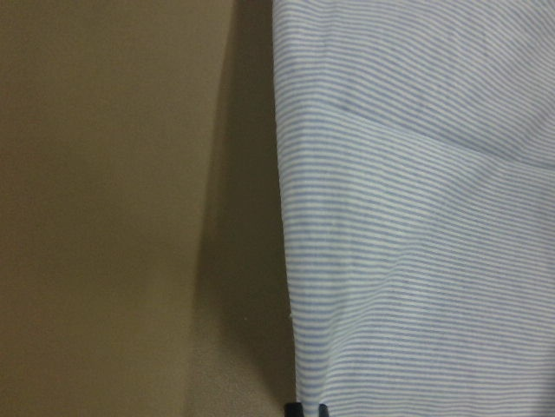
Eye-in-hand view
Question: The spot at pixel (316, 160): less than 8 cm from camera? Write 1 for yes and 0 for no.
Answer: 0

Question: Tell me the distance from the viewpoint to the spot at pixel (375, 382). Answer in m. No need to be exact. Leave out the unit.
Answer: 0.18

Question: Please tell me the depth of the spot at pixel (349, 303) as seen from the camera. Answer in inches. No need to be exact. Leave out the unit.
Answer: 7

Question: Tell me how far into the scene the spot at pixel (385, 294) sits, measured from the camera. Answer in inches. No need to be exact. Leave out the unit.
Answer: 7

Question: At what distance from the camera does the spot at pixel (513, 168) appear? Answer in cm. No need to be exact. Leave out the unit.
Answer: 22

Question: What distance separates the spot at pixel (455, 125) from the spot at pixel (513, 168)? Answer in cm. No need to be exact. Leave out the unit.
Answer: 4

